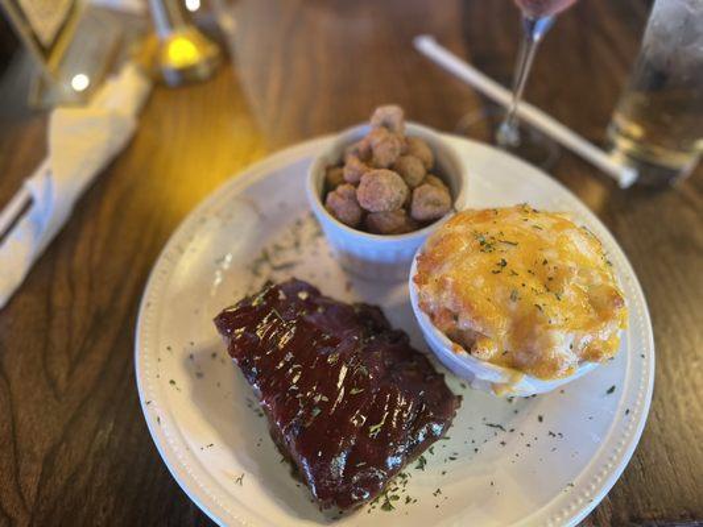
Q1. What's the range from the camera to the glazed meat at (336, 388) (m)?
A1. 0.352 metres

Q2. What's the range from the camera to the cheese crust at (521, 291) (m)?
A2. 0.337 metres

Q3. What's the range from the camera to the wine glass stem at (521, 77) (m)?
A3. 0.458 metres

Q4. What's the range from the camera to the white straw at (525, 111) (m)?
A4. 0.517 metres

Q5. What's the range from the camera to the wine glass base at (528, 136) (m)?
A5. 0.516 metres

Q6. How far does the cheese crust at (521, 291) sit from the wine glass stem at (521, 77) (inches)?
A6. 7.1 inches

